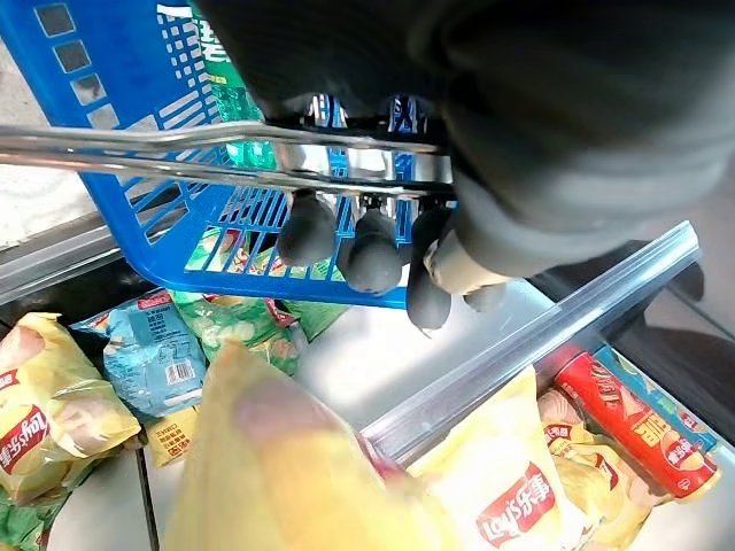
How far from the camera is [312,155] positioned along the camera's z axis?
0.109 meters

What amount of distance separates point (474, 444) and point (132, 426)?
0.409m

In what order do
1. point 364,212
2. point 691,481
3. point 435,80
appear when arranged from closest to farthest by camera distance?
point 435,80
point 364,212
point 691,481

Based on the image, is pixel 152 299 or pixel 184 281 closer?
pixel 184 281

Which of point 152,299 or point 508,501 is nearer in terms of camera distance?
point 508,501

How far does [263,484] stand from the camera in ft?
0.379

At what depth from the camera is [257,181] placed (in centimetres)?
11.2

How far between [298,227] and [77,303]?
0.533 m

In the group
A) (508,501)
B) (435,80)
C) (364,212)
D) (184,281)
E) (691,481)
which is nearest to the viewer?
(435,80)

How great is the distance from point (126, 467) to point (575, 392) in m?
0.715

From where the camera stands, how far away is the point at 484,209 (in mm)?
73

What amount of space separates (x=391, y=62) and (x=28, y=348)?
58.1 cm

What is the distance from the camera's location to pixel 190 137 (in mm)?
100

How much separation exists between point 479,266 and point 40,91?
21.3 centimetres

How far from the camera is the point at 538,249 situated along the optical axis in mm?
75

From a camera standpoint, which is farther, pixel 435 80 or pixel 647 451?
pixel 647 451

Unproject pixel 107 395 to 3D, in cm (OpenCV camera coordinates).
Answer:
(-34.2, 12.7, 45.9)

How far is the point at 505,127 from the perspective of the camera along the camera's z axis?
57 millimetres

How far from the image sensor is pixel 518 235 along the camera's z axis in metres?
0.073

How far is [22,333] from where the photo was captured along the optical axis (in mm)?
447

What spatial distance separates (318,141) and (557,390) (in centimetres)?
51.9

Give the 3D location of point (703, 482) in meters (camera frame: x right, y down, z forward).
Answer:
(0.361, 0.206, 0.390)

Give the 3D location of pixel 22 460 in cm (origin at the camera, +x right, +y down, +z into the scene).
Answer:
(-41.4, 19.4, 41.5)
